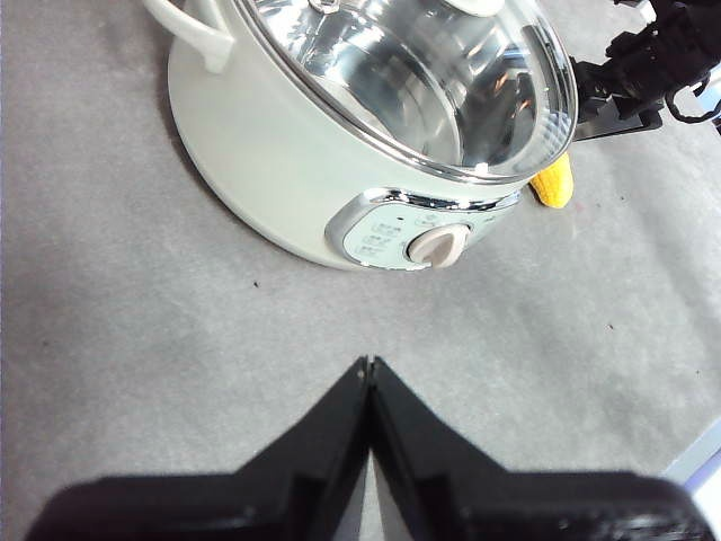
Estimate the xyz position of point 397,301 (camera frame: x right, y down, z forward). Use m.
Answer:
(0.021, 0.023, 0.388)

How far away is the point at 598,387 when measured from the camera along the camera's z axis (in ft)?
1.492

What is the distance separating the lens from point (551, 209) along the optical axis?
53.1 cm

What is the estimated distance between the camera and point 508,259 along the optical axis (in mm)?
468

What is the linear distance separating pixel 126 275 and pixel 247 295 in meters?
0.071

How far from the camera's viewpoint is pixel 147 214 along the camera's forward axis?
0.322 metres

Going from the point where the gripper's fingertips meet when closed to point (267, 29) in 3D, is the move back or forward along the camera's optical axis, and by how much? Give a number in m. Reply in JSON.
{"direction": "forward", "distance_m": 0.108}

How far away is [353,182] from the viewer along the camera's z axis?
263 millimetres

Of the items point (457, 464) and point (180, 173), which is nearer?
point (457, 464)

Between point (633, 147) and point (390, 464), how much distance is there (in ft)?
2.312

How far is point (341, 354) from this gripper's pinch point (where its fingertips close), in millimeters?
217

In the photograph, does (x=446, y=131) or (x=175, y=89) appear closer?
(x=175, y=89)

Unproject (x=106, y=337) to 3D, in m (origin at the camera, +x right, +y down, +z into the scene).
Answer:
(-0.144, 0.036, 0.282)

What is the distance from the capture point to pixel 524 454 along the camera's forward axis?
385mm

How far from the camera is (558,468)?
39.6 centimetres

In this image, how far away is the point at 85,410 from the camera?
0.865ft

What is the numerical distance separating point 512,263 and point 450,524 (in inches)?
17.15

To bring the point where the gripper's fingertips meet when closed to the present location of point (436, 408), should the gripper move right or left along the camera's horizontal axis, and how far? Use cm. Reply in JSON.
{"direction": "right", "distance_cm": 4.8}

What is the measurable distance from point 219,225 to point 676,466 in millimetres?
445

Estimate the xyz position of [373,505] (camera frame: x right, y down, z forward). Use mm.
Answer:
(3, 143, 314)

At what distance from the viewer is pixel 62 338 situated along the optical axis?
272 mm

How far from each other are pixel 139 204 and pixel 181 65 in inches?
3.50

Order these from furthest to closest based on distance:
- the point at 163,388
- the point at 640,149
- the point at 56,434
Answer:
the point at 640,149, the point at 163,388, the point at 56,434

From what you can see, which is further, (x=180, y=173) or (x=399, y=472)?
(x=180, y=173)

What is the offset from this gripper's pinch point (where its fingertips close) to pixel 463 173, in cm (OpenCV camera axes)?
(4.9, -7.7, 13.0)

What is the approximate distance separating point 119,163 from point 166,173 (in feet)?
0.091

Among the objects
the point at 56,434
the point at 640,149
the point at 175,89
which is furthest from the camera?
the point at 640,149
